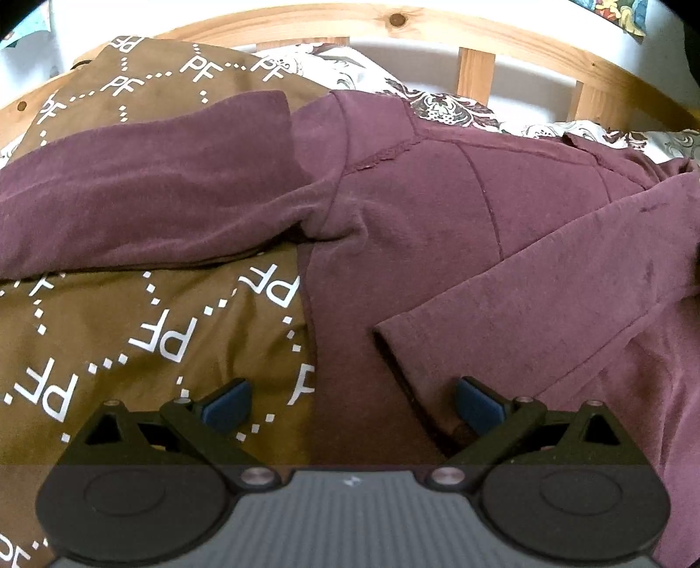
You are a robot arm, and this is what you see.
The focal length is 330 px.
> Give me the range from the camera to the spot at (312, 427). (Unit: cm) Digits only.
14.4
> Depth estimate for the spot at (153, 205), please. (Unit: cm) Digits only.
16.4
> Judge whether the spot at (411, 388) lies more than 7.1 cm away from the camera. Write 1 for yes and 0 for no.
1
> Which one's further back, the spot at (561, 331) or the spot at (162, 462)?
spot at (561, 331)
